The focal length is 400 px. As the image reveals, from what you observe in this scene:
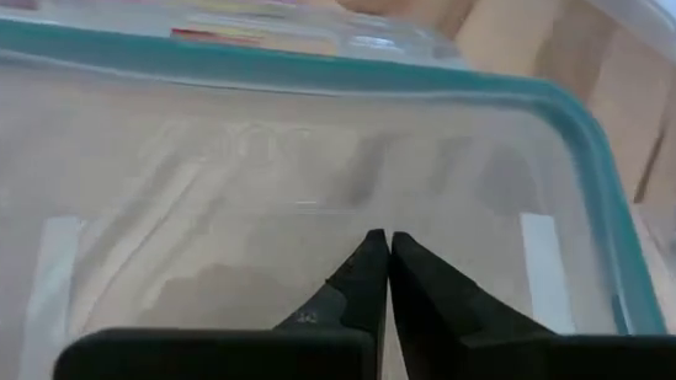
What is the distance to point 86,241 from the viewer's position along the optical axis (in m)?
0.15

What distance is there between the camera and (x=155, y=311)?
0.14m

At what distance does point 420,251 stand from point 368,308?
3.2 centimetres

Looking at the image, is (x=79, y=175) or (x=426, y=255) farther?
(x=79, y=175)

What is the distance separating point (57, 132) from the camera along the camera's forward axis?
0.16 metres

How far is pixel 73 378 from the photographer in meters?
0.04

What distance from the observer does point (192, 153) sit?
6.76 inches

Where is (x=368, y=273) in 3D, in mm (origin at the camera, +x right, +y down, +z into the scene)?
(6, 17, 81)

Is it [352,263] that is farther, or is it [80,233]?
[80,233]

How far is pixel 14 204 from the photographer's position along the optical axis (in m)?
0.15

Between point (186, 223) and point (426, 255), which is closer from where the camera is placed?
point (426, 255)

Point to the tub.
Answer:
(310,182)

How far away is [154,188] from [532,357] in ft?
0.52

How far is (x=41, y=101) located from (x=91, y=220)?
0.06 metres

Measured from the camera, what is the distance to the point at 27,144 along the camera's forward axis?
0.16 metres

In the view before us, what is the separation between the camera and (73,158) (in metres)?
0.16

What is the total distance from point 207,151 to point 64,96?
2.59 inches

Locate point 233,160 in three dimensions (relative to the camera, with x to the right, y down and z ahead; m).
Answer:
(-0.046, -0.013, 0.174)
